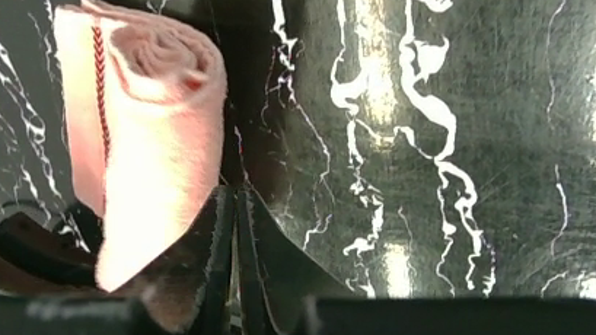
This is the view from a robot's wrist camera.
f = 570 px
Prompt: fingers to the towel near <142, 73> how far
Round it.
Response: ~16 cm

